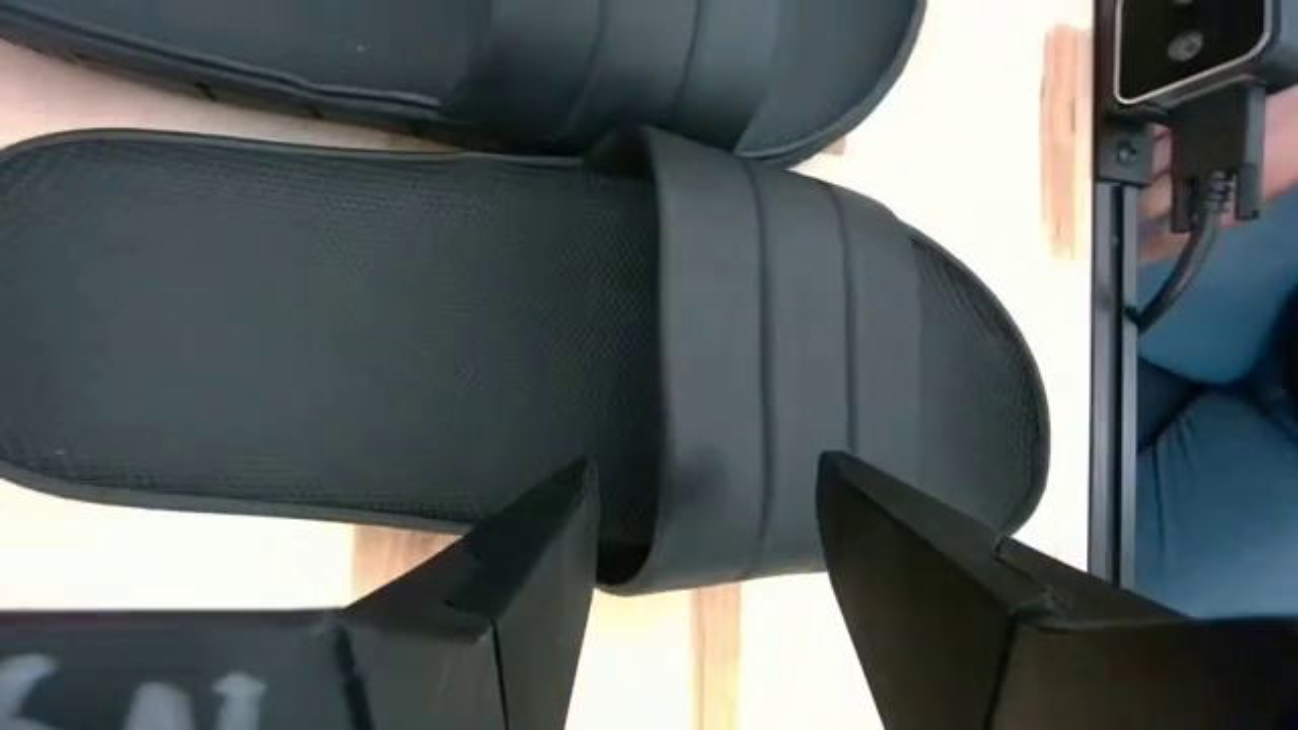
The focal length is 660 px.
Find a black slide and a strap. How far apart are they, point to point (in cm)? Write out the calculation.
Black slide: at (331, 333), depth ≈ 14.6 cm
Strap: at (593, 67), depth ≈ 13.9 cm
Gap across the image ≈ 8.2 cm
Depth gap = 14.6 - 13.9 = 0.7 cm
Distance = √(gap across the image² + depth gap²) = √(8.2² + 0.7²) = 8.2 cm
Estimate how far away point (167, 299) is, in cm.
13.5
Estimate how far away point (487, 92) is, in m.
0.146
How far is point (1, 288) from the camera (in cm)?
12.6
